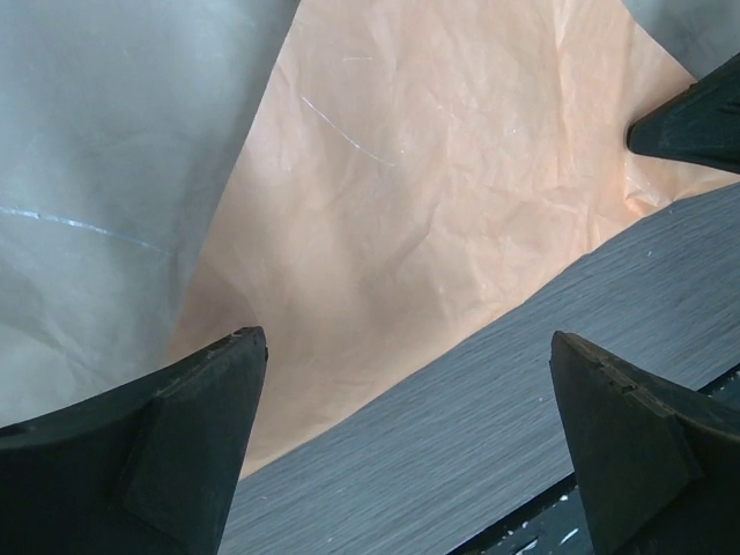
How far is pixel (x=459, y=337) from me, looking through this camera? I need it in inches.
I'd estimate 8.1 in.

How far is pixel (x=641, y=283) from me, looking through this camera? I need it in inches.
I'd estimate 9.7 in.

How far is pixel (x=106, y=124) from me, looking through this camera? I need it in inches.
I'd estimate 5.6 in.

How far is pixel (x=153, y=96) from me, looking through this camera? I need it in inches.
I'd estimate 5.7 in.

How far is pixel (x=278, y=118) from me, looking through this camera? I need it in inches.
I'd estimate 6.3 in.

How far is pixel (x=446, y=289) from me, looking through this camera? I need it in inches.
I'd estimate 7.8 in.

